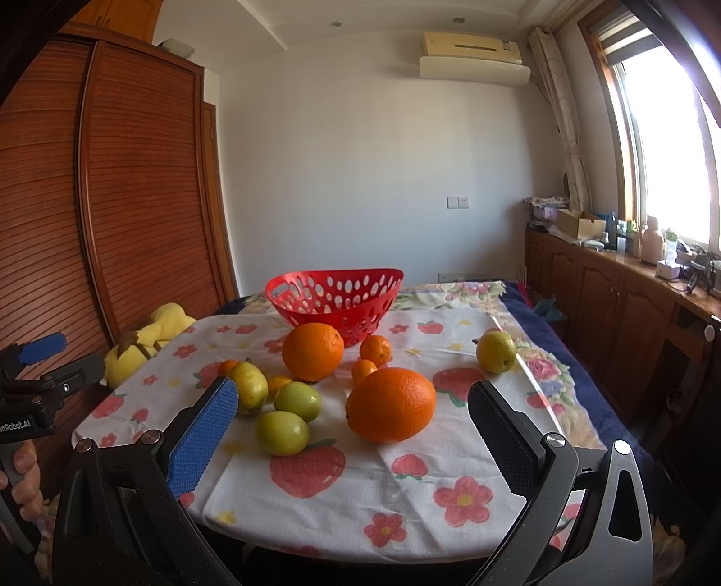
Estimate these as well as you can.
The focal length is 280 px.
Q1. Judging by depth only, is the yellow pear at (x=249, y=385) nearer to the viewer than the red perforated basket at (x=335, y=293)?
A1. Yes

Q2. Along the viewing direction, how far away is the yellow fruit at (x=495, y=352), in cm? A rough figure will do. Spell it out.
A2. Thirty-three centimetres

Q3. Next, the distance between the yellow fruit at (x=495, y=352) and the yellow plush toy at (x=144, y=342). (Unit: cm) A rough figure will do. Spell it out.
A3. Eighty-three centimetres

Q4. Where along the depth axis is the yellow plush toy at (x=144, y=342), counting from the camera, in cm? A rough figure will do. Spell it out.
A4. Sixty-one centimetres

